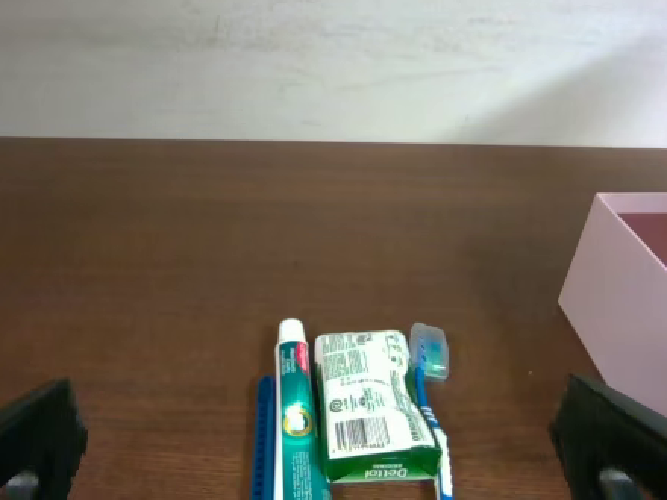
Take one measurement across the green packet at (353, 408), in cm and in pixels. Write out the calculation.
Real size ~ 5.0 cm
Opposite edges: (320, 411), (415, 403)
Size in pixels = sqrt((415 - 320)**2 + (411 - 403)**2) = 95 px
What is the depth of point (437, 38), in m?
0.553
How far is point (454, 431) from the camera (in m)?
0.278
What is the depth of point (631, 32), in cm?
53.9
